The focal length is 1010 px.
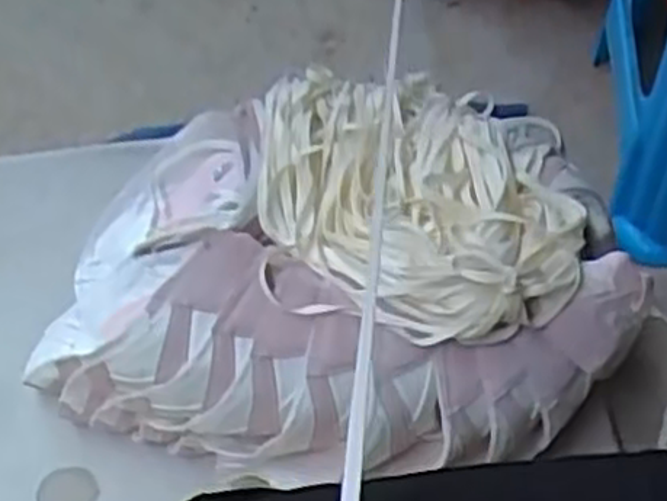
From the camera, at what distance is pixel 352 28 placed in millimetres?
1162

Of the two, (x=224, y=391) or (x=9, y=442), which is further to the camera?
(x=9, y=442)

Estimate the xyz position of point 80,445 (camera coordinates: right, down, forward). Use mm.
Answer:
(-212, 165, 865)

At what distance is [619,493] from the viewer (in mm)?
393

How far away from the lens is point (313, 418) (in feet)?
2.378

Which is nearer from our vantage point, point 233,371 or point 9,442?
point 233,371

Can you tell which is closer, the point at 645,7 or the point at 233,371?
the point at 233,371

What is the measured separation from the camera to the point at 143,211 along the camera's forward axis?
972 mm

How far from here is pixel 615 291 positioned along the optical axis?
70.8 cm

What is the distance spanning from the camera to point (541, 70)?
1.169 metres

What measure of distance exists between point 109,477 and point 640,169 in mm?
535

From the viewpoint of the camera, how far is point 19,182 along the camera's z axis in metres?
1.027

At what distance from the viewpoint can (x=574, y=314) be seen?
70.4 cm

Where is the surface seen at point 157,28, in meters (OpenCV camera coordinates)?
(-0.198, -0.252, 1.199)

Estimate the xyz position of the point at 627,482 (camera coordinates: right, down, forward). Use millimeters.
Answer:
(121, 96, 400)

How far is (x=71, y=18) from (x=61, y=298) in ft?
1.304

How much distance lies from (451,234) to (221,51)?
0.571 m

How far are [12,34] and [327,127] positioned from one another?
0.527m

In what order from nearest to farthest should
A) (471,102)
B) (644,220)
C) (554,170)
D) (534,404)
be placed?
1. (534,404)
2. (554,170)
3. (644,220)
4. (471,102)

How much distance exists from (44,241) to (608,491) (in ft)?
2.348

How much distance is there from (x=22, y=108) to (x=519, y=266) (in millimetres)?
679

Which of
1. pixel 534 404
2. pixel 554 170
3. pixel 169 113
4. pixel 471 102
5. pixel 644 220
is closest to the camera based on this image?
pixel 534 404

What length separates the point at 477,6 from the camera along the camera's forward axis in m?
1.156
